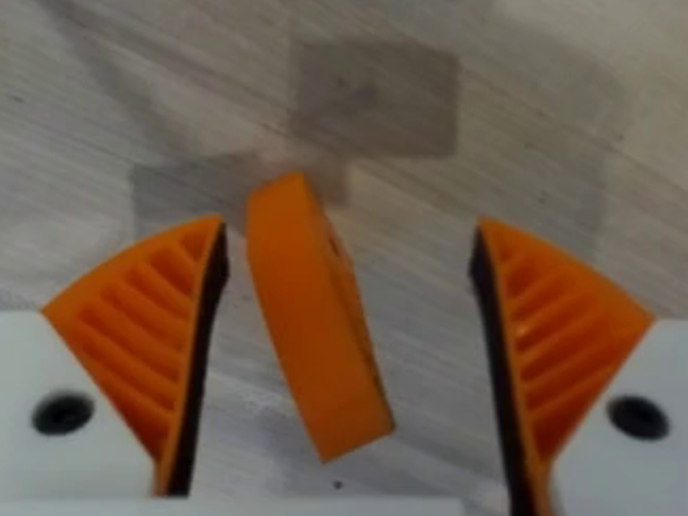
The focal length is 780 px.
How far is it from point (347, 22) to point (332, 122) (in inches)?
1.21

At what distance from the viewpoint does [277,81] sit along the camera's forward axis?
22.9 centimetres

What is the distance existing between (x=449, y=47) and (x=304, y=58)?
1.72 inches

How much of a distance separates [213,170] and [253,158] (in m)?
0.013

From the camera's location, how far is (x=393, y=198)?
0.825ft

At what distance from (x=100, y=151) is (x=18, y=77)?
3.1 centimetres

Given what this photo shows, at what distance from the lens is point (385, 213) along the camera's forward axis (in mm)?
253

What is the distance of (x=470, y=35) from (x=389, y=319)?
0.100m

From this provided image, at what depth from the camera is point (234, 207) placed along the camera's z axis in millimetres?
246

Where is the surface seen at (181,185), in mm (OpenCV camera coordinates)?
(-51, -23, 241)

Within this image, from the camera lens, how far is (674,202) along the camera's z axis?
10.38 inches

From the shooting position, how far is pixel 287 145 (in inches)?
9.41

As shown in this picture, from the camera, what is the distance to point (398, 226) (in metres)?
0.256

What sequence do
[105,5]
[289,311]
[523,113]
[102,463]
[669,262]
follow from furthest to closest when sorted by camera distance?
[669,262] > [523,113] > [105,5] > [289,311] > [102,463]

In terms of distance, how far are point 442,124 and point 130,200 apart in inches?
3.96

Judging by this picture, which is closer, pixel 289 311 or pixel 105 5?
pixel 289 311

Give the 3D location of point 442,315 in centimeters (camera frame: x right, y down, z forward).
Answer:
(3.4, 2.0, 27.3)

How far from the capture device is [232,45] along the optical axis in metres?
0.223

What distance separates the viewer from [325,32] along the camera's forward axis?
224 millimetres

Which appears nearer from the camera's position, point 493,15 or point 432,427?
point 493,15

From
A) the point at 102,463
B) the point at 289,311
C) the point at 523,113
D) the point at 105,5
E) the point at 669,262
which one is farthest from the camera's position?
the point at 669,262

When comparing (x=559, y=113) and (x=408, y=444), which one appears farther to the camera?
(x=408, y=444)

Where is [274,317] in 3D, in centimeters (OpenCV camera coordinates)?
(-1.7, 1.4, 18.8)
